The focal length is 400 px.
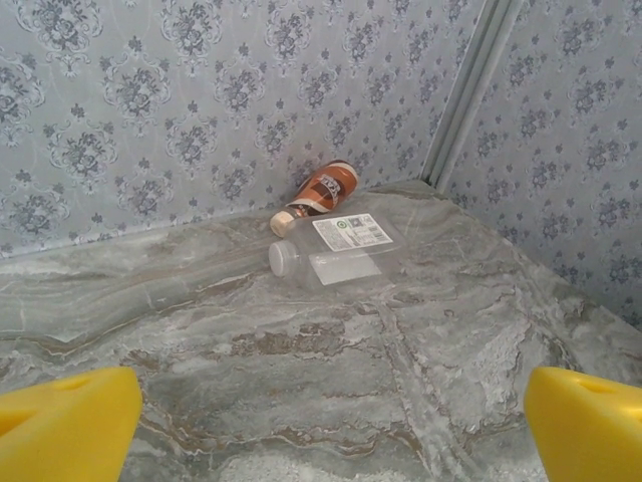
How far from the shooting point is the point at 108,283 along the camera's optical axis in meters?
0.409

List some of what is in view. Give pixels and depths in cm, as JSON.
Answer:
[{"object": "slick marbled table", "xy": [302, 351], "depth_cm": 38.9}]

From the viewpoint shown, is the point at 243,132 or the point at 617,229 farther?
the point at 617,229

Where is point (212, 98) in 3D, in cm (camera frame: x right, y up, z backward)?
(-13.3, 16.7, -45.9)

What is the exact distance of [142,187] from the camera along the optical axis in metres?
0.473

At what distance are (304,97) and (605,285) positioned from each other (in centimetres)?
53.8

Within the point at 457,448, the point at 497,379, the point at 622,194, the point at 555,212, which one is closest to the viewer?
the point at 457,448

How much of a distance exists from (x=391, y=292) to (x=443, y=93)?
1.340ft

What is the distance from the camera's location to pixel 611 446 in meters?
0.066

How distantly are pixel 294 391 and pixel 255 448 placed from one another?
60 millimetres

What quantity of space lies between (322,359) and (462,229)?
14.46 inches

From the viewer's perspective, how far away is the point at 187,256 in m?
0.464

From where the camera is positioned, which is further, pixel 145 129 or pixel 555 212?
pixel 555 212

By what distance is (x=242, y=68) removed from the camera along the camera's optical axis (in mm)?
459

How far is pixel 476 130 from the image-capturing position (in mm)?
721

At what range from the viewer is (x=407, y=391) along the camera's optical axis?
1.234ft

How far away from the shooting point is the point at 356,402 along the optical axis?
35.7 cm

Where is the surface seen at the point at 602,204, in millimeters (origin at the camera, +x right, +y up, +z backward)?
(416, 56, -586)
